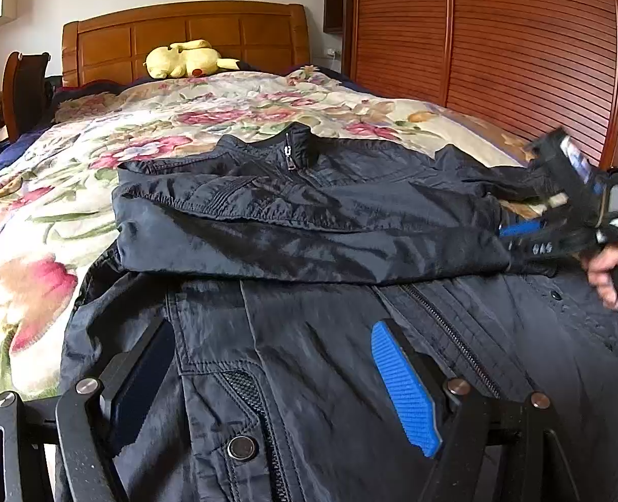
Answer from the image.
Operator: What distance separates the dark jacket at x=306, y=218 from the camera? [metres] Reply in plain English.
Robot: The distance from the camera to the dark jacket at x=306, y=218 comes out to 0.299m.
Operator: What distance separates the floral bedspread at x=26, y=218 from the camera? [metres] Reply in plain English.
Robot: The distance from the camera to the floral bedspread at x=26, y=218 comes out to 0.304m.
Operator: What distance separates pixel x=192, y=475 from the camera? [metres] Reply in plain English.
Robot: The distance from the camera to pixel x=192, y=475 comes out to 0.112m.
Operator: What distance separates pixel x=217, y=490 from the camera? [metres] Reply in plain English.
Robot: The distance from the camera to pixel x=217, y=490 comes out to 0.106m.
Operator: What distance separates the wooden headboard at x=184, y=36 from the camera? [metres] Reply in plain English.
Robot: The distance from the camera to the wooden headboard at x=184, y=36 comes out to 1.274m.
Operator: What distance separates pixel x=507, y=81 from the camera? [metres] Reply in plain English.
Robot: The distance from the camera to pixel x=507, y=81 comes out to 0.743m.
